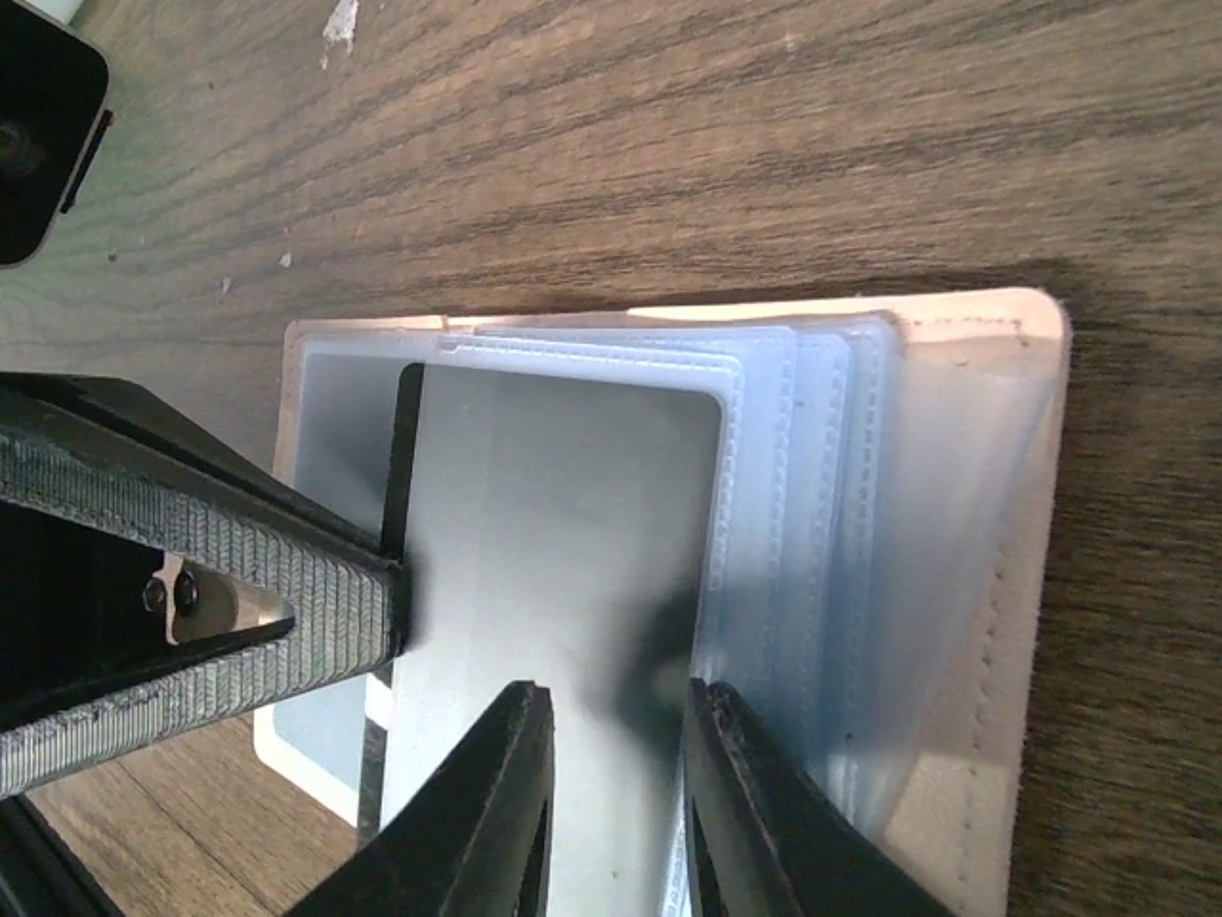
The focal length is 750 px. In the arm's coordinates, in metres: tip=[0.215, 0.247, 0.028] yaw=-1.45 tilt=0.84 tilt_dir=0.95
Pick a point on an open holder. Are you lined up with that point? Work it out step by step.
Open holder: at (993, 575)
Spot straight below the gripper: (649, 717)
Error right in the image ~ 0.043 m
Error up in the image ~ 0.021 m
Image right, in the arm's axes = (cos(yaw), sin(yaw)) = (cos(-1.45), sin(-1.45)) = (0.121, -0.993)
Image up, in the arm's axes = (-sin(yaw), cos(yaw)) = (0.993, 0.121)
Move = error right * image right + error up * image up = 0.043 * (0.121, -0.993) + 0.021 * (0.993, 0.121) = (0.026, -0.040) m
Target = tip + move = (0.215, 0.247) + (0.026, -0.040) = (0.241, 0.207) m
Length of the move = sqrt(0.026**2 + (-0.040)**2) = 0.048 m
Lined up (within 0.02 m)? 0.048 >= 0.02, so no
